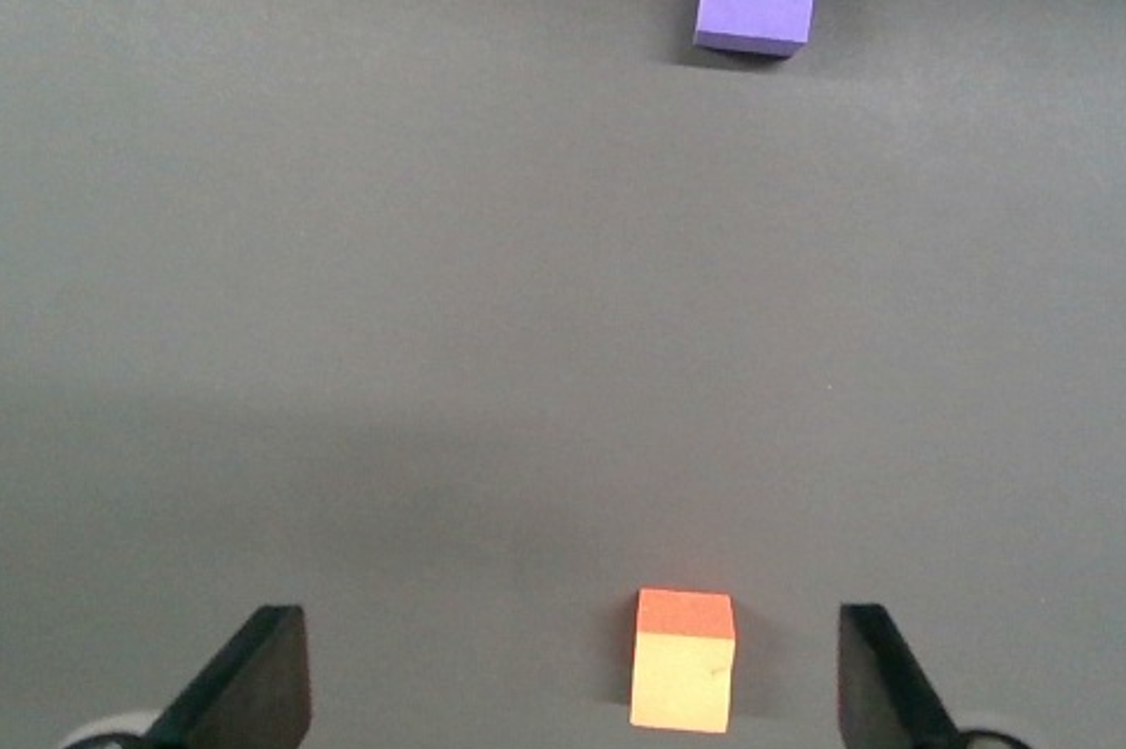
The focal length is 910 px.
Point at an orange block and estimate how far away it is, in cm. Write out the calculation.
Location: (684, 628)
Edge pixels: (679, 730), (688, 592)
Size in the image = √((688 − 679)² + (730 − 592)²) = 138 px
True size ≈ 8.4 cm
Depth = focal length × true size ÷ size in the image = 910 × 8.4 ÷ 138 = 55.4 cm
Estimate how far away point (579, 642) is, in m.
0.618
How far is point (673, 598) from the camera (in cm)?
60.0
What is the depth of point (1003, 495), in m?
0.587
